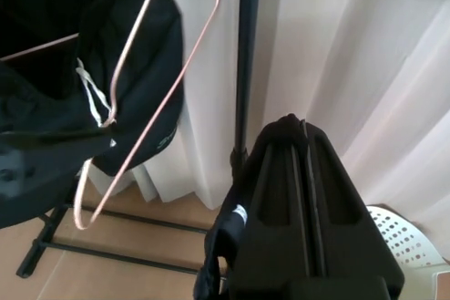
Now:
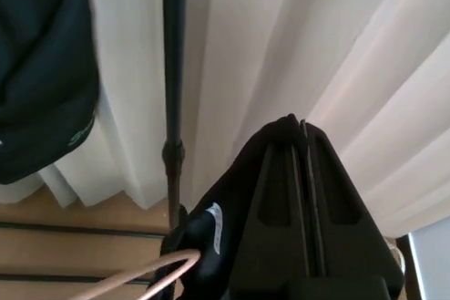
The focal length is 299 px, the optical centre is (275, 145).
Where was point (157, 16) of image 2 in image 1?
[231, 44]
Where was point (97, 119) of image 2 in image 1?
[178, 127]
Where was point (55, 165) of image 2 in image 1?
[144, 165]
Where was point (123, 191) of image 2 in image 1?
[193, 192]
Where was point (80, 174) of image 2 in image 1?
[162, 175]
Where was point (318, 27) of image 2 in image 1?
[370, 50]
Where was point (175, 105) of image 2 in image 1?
[242, 118]
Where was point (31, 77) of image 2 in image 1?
[138, 94]
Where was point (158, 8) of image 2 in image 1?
[232, 37]
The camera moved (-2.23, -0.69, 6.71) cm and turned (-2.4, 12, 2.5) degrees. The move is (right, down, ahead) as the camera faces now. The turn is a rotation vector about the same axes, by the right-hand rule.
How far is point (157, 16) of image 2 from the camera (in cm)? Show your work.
In image 1: (231, 44)
Lens distortion: small
Without the rotation = (231, 44) rotated by (2.4, -12, -2.5) degrees = (158, 27)
Shift in y = 27 − 16 = 11 px
Pixels from centre = 27 − 145 = -118 px
Depth = (focal length × move down − pixels from centre × move ahead) ÷ shift = (299 × (-0.69) − (-118) × 6.71) ÷ 11 = (-206.31 − (-791.78)) ÷ 11 = 585.47 ÷ 11 = 53.2 cm
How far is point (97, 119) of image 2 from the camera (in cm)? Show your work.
In image 1: (178, 127)
Lens distortion: small
Without the rotation = (178, 127) rotated by (2.4, -12, -2.5) degrees = (101, 118)
Shift in x = 101 − 97 = 4 px, too small to triangulate
Depth by eye ≈ 77.3 cm
